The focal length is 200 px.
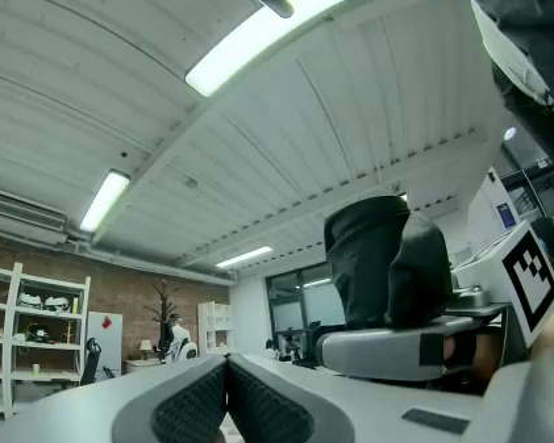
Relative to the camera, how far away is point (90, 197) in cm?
184.9

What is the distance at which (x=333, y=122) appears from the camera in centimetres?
193.5

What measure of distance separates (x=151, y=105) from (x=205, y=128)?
505 millimetres

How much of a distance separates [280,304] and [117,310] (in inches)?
147.10

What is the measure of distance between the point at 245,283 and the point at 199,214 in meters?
2.926

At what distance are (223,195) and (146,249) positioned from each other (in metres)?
2.172

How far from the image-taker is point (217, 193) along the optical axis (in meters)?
2.489

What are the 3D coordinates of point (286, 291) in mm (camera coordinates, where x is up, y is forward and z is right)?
(-1732, 4837, 272)

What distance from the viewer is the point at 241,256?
141.82 inches

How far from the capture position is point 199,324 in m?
3.831

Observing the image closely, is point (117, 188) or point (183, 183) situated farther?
point (183, 183)

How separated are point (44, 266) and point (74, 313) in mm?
1074

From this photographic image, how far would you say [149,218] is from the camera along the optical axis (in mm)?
2553

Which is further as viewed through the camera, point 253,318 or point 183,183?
point 253,318

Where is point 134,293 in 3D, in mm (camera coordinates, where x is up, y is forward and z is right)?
(-1322, 2924, -2632)

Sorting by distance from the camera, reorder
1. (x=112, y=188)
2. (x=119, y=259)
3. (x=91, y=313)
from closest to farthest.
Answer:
(x=112, y=188) < (x=91, y=313) < (x=119, y=259)

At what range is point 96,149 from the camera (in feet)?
4.646

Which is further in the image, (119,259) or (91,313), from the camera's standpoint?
(119,259)

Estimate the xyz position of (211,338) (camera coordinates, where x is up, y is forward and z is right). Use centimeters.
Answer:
(-260.8, 375.0, -137.9)

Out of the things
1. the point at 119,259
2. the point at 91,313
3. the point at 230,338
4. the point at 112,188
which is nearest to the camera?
the point at 112,188

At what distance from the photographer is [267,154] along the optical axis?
2.132m

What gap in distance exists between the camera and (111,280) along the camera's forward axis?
8.581 feet

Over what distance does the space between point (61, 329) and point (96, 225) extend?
1840 millimetres
